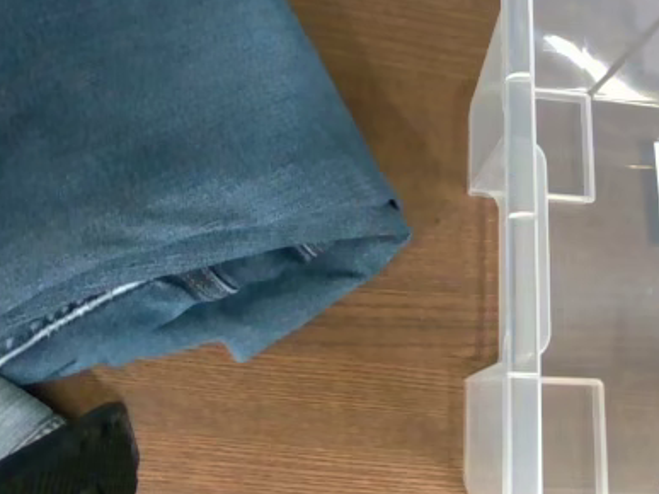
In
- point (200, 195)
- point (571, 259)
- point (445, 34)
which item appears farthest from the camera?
point (445, 34)

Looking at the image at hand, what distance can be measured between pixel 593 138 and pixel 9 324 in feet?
1.04

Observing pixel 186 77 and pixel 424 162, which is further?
pixel 424 162

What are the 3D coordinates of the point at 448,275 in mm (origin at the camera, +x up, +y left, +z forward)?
(-16, -67, 304)

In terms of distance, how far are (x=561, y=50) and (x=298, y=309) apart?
20.5 centimetres

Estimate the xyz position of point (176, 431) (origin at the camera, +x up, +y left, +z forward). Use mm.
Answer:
(-91, 74, 289)

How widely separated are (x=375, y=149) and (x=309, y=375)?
0.435ft

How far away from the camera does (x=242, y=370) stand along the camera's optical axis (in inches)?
11.62

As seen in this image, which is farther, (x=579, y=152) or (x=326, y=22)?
(x=326, y=22)

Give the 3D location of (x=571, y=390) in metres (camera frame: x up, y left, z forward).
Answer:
(-0.079, -0.132, 0.288)

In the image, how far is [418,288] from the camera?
11.92 inches

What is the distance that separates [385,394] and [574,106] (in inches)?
8.21

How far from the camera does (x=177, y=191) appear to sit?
0.25m

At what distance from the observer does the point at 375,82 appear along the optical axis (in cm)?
33.2

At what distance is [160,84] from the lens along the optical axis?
270 millimetres

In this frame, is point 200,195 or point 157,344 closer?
point 200,195

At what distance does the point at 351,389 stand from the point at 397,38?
0.21 metres

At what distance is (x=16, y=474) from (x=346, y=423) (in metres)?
0.23

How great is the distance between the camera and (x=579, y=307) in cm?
29.8

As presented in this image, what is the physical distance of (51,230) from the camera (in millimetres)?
248

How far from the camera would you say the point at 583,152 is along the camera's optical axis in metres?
0.32

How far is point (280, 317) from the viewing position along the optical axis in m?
0.28

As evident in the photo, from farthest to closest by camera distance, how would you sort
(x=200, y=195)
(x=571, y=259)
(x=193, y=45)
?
(x=571, y=259), (x=193, y=45), (x=200, y=195)
